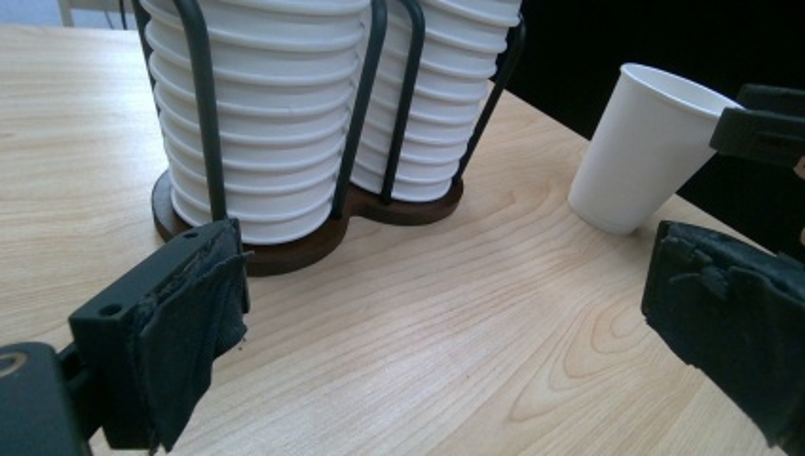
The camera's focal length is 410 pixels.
The holder at x=278, y=259 remains still. In the picture, must the white paper cup at x=650, y=151 travel down or up to get to it?
A. down
B. up
Answer: A.
Consider the holder at x=278, y=259. Is the white paper cup at x=650, y=151 to its right or its left in the image?
A. left
B. right
Answer: B.
